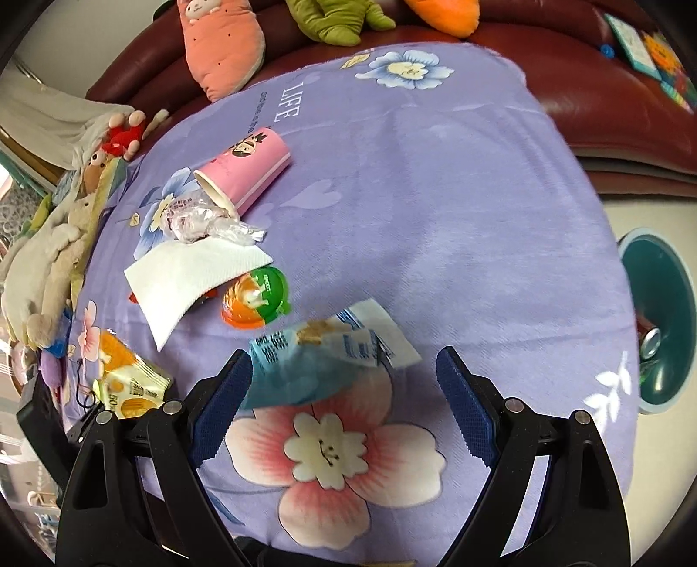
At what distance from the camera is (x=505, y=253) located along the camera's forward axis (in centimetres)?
17.4

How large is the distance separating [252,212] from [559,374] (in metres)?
0.311

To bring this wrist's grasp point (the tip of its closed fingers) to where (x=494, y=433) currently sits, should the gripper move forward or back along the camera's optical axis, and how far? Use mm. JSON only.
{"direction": "back", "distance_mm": 68}

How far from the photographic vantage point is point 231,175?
0.215m

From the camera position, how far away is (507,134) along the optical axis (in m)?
0.204

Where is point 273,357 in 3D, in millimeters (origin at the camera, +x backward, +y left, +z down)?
(-157, 44, 47)

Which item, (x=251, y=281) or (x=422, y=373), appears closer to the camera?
(x=422, y=373)

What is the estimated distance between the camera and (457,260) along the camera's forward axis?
18.4 cm

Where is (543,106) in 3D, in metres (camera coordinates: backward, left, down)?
(-0.209, -0.248, -0.218)

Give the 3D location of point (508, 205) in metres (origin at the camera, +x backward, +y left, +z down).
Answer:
(-0.184, -0.134, -0.062)

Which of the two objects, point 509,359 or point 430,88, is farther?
point 430,88

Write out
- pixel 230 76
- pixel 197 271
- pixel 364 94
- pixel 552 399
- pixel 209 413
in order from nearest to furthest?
pixel 209 413 < pixel 552 399 < pixel 197 271 < pixel 364 94 < pixel 230 76

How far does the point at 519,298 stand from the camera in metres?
0.160

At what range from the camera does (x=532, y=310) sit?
154 millimetres

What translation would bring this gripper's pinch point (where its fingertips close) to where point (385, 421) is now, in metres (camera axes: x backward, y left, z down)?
(-0.032, -0.027, 0.058)

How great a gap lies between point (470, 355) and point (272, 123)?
0.366m

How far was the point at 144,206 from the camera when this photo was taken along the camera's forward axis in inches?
14.95

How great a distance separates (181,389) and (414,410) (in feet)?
0.722

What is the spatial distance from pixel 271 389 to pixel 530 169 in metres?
0.278

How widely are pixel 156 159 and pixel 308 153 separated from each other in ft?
1.387

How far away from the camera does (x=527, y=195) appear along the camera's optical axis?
18.1 centimetres

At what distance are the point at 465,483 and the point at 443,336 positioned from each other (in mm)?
109

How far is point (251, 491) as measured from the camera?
0.165 m

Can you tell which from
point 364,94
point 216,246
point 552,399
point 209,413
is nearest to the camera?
point 209,413

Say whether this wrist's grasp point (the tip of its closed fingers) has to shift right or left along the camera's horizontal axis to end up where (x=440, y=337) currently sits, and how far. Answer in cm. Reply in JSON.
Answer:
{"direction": "right", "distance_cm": 6.3}

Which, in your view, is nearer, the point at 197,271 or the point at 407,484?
the point at 407,484

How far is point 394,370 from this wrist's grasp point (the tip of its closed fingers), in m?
0.059
